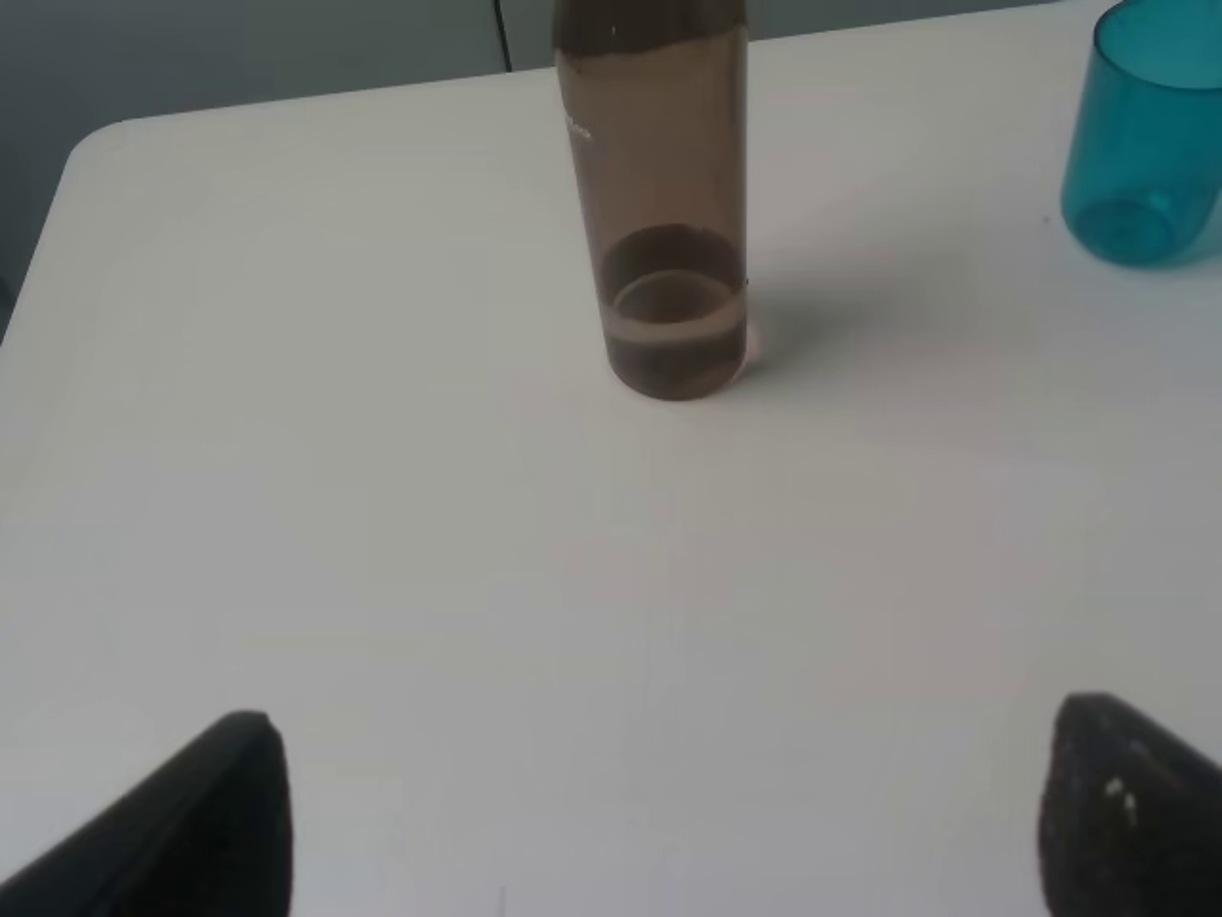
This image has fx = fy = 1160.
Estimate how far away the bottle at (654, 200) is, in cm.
42.4
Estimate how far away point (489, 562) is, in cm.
43.3
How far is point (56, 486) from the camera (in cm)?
47.4
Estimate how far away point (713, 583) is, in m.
0.419
